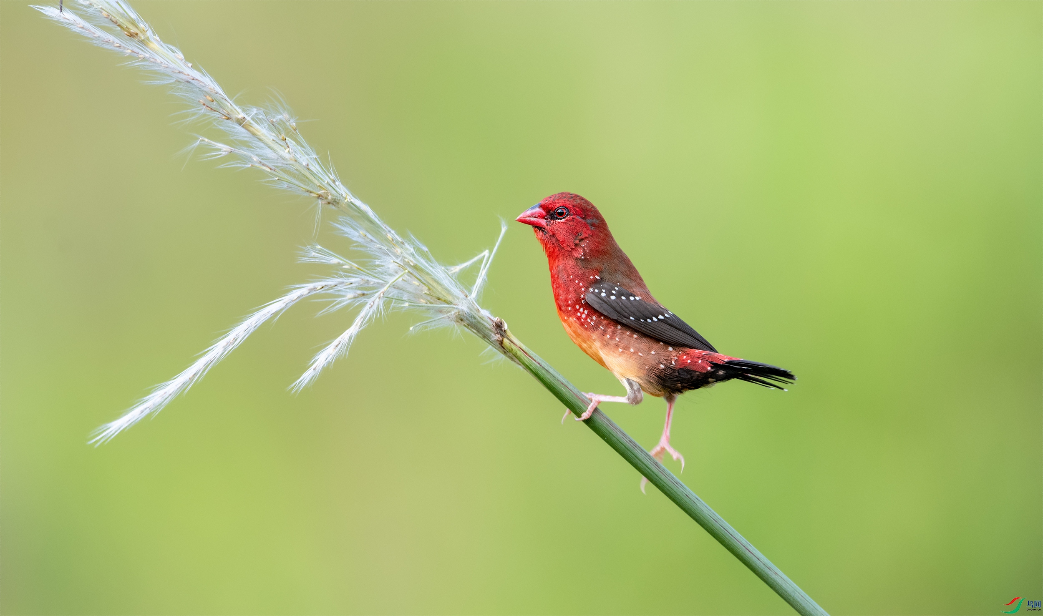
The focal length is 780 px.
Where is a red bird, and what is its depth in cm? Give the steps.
Pixel: (626, 316)
Edges: (530, 209), (693, 389)
Span in the image = sqrt((693 - 530)**2 + (389 - 209)**2) = 243 px
Physical span ~ 7.4 cm
Depth = focal length * physical span / span in the image = 780 * 7.4 / 243 = 23.8 cm
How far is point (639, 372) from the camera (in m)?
0.24
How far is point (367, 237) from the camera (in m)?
0.19
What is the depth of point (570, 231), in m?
0.24
